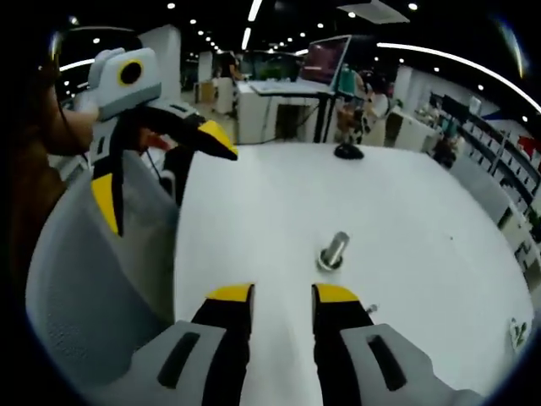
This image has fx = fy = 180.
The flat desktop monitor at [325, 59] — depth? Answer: 473 mm.
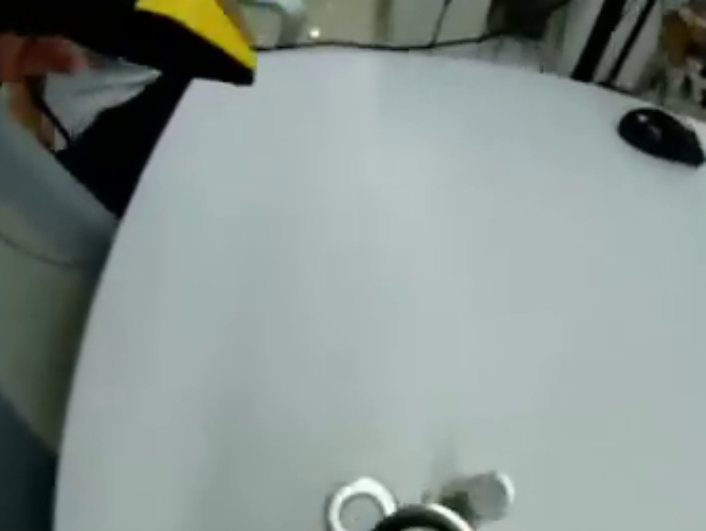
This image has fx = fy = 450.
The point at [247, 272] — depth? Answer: 265 mm.
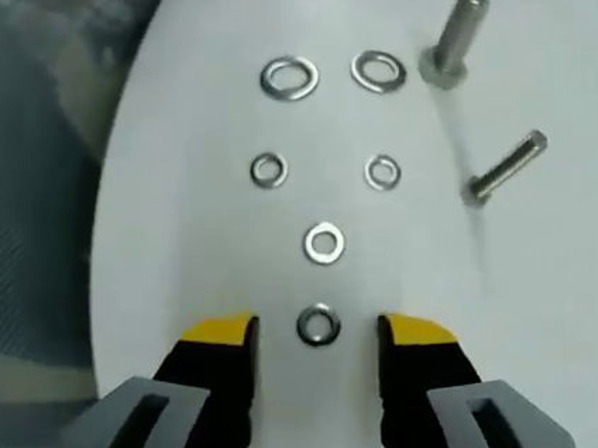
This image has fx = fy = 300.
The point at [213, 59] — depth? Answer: 169 mm.
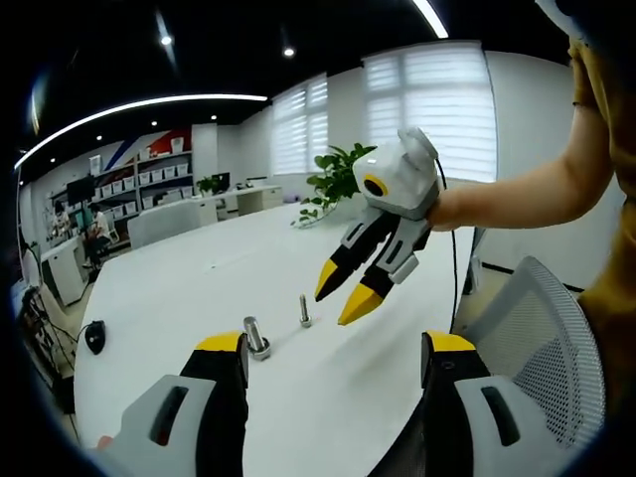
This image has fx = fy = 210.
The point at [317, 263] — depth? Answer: 562 mm.
